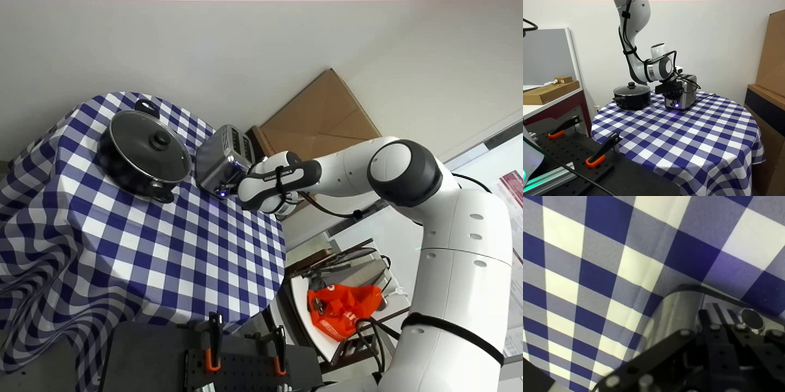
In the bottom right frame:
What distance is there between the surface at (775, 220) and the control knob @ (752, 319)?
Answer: around 0.086 m
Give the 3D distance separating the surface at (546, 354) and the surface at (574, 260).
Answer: around 0.253 m
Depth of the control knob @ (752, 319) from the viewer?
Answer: around 0.183 m
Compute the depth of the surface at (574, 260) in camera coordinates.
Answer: around 0.257 m
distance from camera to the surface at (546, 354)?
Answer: around 0.424 m
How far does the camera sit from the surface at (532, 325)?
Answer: around 0.375 m
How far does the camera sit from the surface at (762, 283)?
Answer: around 0.198 m
